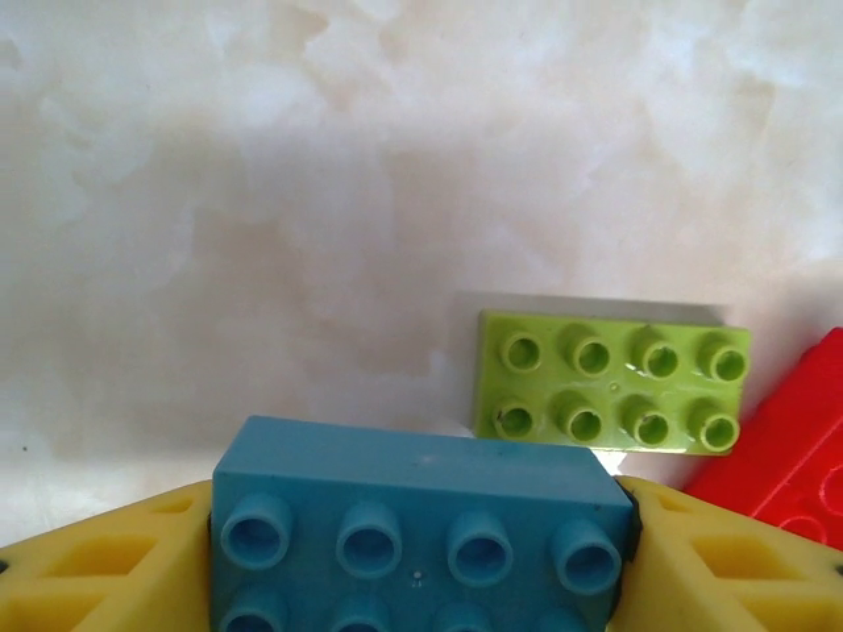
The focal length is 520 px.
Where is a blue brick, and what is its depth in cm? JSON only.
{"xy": [349, 529], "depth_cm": 7.1}
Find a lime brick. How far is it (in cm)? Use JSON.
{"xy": [607, 385], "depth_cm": 11.9}
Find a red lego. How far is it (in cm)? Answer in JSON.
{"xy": [780, 477], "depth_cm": 11.3}
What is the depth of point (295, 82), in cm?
11.8
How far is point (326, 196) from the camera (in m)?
0.122
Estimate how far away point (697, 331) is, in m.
0.120
